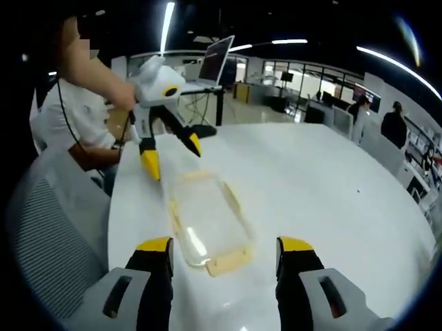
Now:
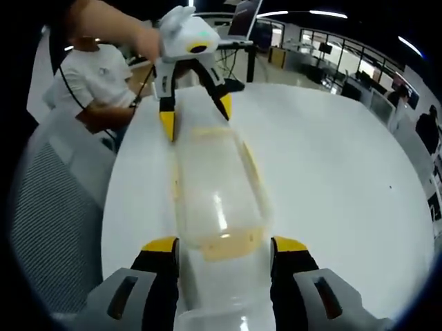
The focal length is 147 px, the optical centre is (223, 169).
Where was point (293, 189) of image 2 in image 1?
[268, 212]
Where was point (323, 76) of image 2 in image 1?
[286, 105]
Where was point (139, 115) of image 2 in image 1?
[126, 160]
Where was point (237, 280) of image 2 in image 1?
[241, 287]
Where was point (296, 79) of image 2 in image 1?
[261, 112]
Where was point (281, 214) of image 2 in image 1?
[263, 232]
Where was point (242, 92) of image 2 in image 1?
[215, 137]
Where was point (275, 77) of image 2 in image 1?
[240, 112]
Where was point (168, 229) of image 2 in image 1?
[174, 257]
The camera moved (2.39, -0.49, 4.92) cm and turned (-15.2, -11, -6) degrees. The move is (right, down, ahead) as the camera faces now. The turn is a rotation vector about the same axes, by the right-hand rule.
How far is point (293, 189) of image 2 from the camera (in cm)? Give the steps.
Match in image 1: (268, 212)
Lens distortion: too large to triangulate
Estimated depth ≈ 19.0 cm
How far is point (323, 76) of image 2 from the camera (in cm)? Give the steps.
Match in image 1: (286, 105)
Lens distortion: too large to triangulate
Estimated depth ≈ 284.7 cm
